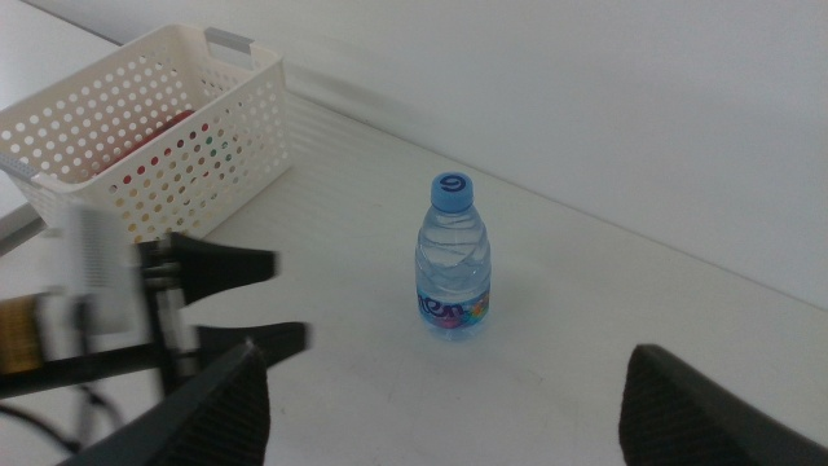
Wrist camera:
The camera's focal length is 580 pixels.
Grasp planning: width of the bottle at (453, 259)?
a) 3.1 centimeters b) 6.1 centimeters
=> b) 6.1 centimeters
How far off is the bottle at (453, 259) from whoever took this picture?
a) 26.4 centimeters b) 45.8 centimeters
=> b) 45.8 centimeters
